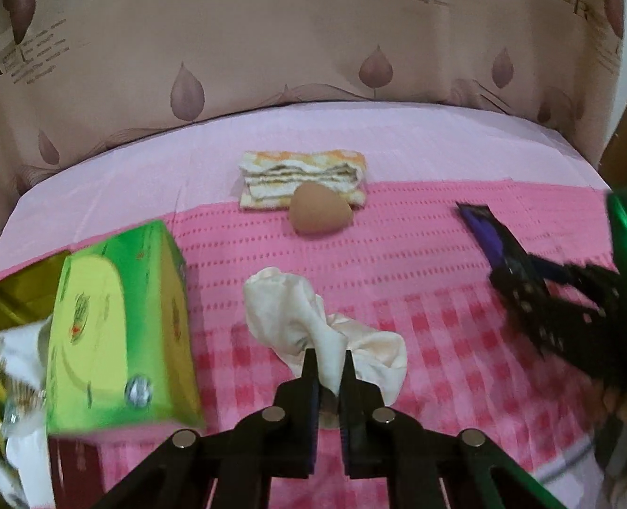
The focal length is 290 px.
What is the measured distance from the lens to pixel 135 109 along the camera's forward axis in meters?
0.353

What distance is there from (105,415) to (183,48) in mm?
434

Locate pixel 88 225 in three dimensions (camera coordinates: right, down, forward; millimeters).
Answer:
(-276, -41, 274)

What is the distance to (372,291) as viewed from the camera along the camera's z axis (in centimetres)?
21.0

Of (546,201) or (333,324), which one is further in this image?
(546,201)

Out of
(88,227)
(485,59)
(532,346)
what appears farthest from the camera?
(485,59)

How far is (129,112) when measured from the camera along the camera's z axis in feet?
1.167

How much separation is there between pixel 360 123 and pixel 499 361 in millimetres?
335

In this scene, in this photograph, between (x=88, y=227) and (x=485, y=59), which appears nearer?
(x=88, y=227)

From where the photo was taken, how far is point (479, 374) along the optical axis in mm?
165

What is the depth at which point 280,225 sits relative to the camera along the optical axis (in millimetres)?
254

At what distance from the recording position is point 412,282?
21.5 centimetres

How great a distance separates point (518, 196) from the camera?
283 mm

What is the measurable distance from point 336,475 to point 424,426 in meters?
0.063

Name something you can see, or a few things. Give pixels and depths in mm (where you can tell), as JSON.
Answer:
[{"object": "pink tablecloth", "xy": [426, 246], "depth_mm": 236}, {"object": "folded towel", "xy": [303, 179]}, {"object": "green box", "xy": [119, 332], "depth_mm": 124}, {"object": "cream cloth", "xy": [317, 327]}, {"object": "brown egg-shaped sponge", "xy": [318, 211], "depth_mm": 226}, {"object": "yellow tin", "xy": [11, 284]}]

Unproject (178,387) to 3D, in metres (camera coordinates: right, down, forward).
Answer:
(-0.072, 0.068, 0.129)

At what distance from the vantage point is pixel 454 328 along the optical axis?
0.621 feet

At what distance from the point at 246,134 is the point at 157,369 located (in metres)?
0.323
